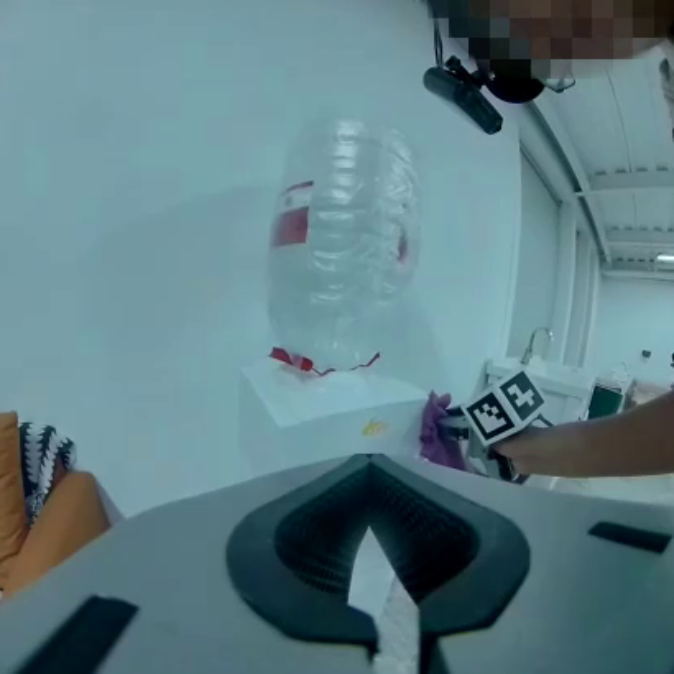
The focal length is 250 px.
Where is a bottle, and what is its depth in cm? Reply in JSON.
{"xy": [344, 237], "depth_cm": 35.9}
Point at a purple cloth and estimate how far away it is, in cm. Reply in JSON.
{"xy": [439, 449], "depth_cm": 42.1}
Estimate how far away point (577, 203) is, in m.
2.465
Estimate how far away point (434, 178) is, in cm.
92.2
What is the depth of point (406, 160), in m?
0.399
